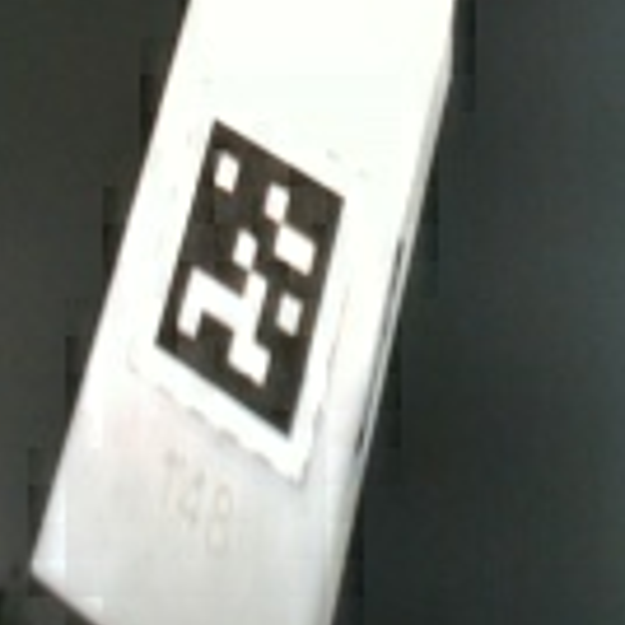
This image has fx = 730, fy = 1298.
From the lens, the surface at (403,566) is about 12.4 centimetres away.
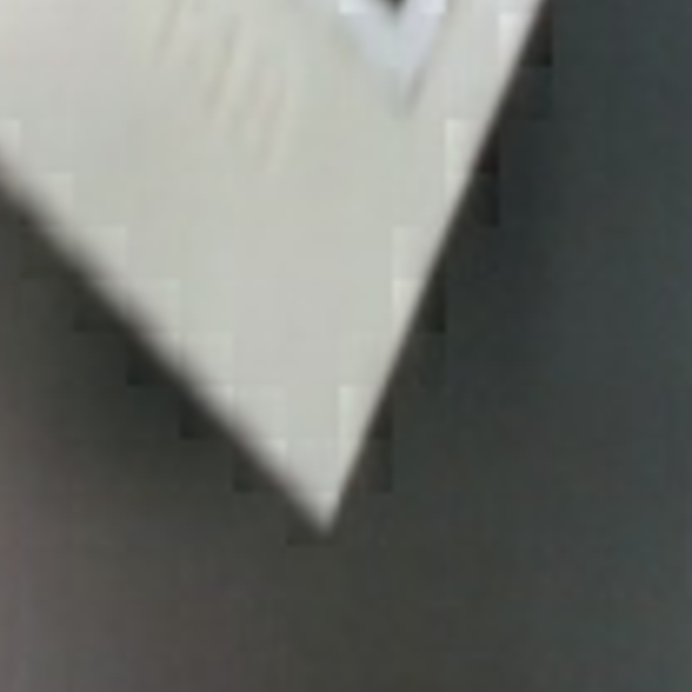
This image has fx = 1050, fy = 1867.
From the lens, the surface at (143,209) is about 7.5 centimetres away.
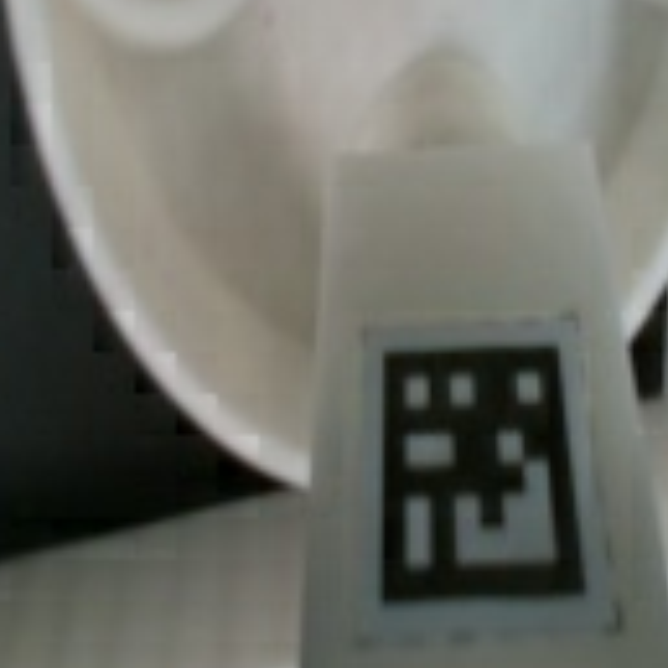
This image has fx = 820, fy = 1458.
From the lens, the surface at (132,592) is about 15.4 centimetres away.
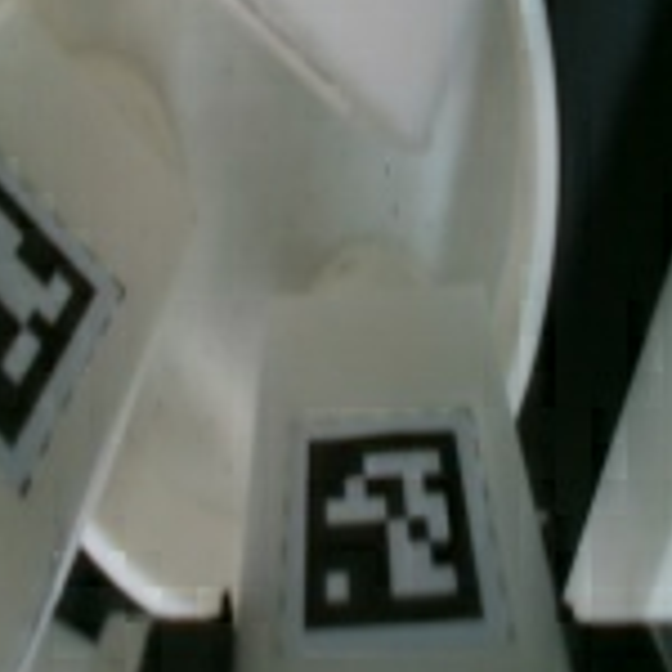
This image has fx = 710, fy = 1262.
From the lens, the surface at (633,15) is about 13.6 centimetres away.
